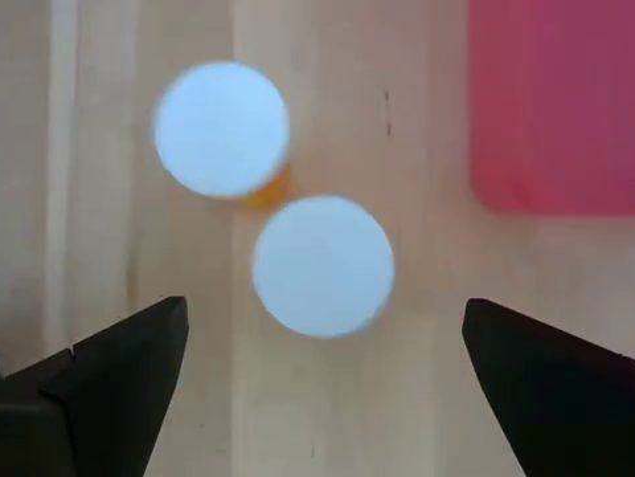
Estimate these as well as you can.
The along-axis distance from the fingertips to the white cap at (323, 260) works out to 1.1 inches.
